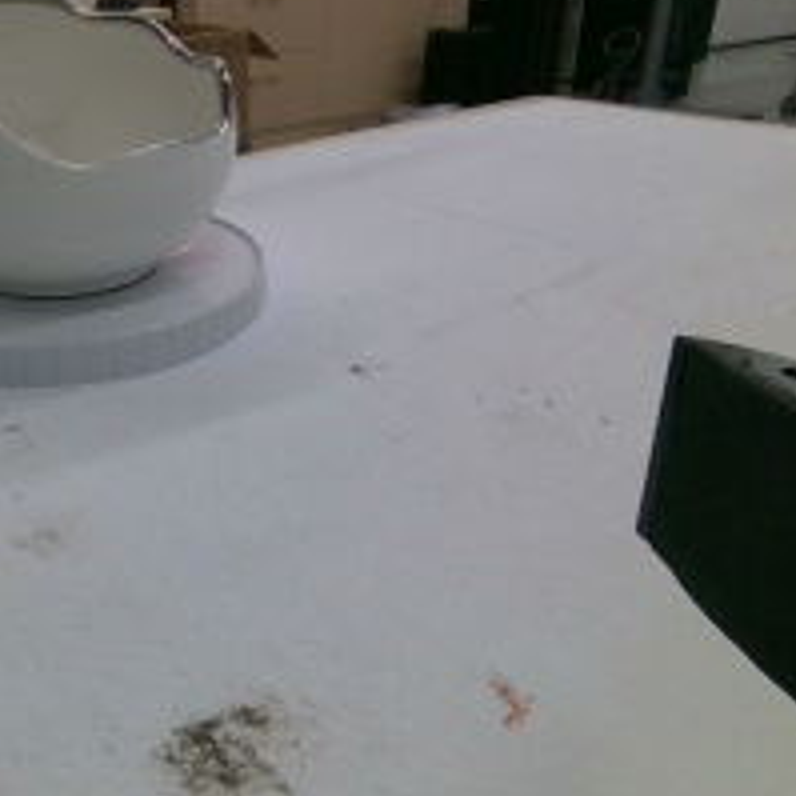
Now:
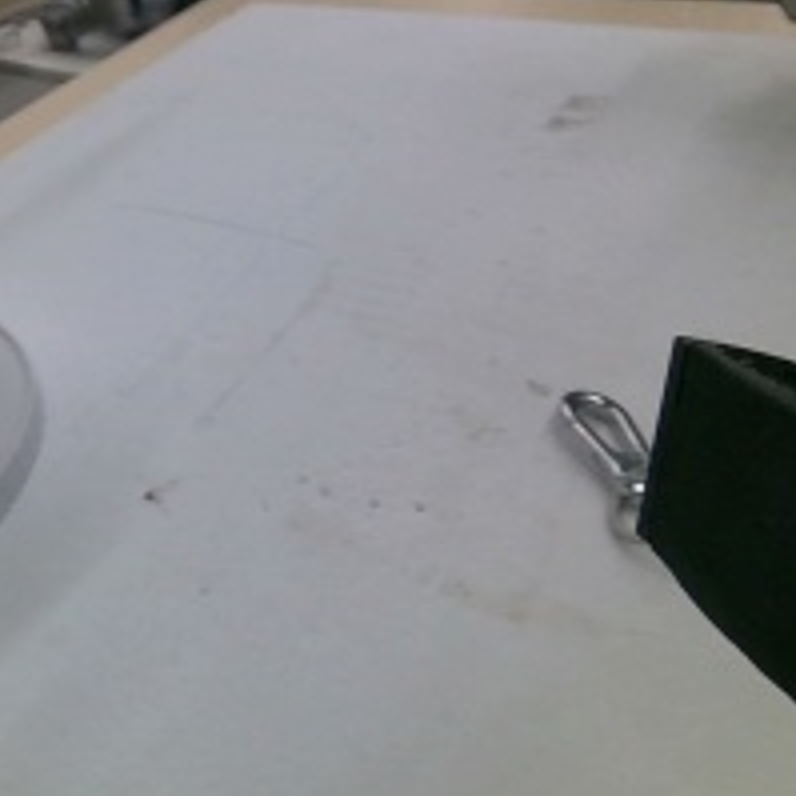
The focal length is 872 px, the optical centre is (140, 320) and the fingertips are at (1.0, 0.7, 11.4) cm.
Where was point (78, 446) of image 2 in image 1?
[293, 325]
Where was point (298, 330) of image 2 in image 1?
[546, 296]
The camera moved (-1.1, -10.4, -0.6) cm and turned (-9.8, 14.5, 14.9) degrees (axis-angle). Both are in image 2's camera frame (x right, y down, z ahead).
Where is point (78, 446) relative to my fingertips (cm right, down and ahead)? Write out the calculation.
In image 1: (293, 325)
Lens distortion: small
With the camera's turn undone = (293, 325) rotated by (9.8, -14.5, -14.9) degrees = (50, 165)
Disparity in y = 165 - 446 = -281 px
Pixels from centre = 165 - 320 = -155 px
Depth = (focal length × move down - pixels from centre × move ahead) / disparity = (872 × (-10.4) - (-155) × (-0.6)) / (-281) = (-9068.8 - 93) / (-281) = -9161.8 / (-281) = 32.6 cm
Right of the camera = (x - centre x) × depth / focal length = (78 - 140) × 32.6 / 872 = -2.3 cm
Down from the camera = (y - centre y) × depth / focal length = (446 - 320) × 32.6 / 872 = 4.7 cm
Offset = (right, down, depth) - fingertips = (-2.3, 4.7, 32.6) - (1.0, 0.7, 11.4) = (-3.3, 4.0, 21.2) cm
Between the fingers? no
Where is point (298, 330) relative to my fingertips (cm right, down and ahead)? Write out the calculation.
In image 1: (546, 296)
Lens distortion: small
With the camera's turn undone = (546, 296) rotated by (9.8, -14.5, -14.9) degrees = (273, 81)
Disparity in y = 81 - 330 = -249 px
Pixels from centre = 81 - 320 = -239 px
Depth = (focal length × move down - pixels from centre × move ahead) / disparity = (872 × (-10.4) - (-239) × (-0.6)) / (-249) = (-9068.8 - 143.4) / (-249) = -9212.2 / (-249) = 37.0 cm
Right of the camera = (x - centre x) × depth / focal length = (298 - 140) × 37.0 / 872 = 6.7 cm
Down from the camera = (y - centre y) × depth / focal length = (330 - 320) × 37.0 / 872 = 0.4 cm
Offset = (right, down, depth) - fingertips = (6.7, 0.4, 37.0) - (1.0, 0.7, 11.4) = (5.7, -0.3, 25.6) cm
Between the fingers? no
